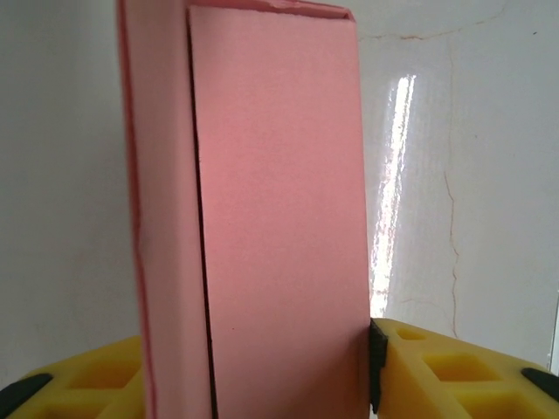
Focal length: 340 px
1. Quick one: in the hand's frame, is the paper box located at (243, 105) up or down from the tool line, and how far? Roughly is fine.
Up 6 cm
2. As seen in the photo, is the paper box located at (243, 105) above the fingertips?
Yes
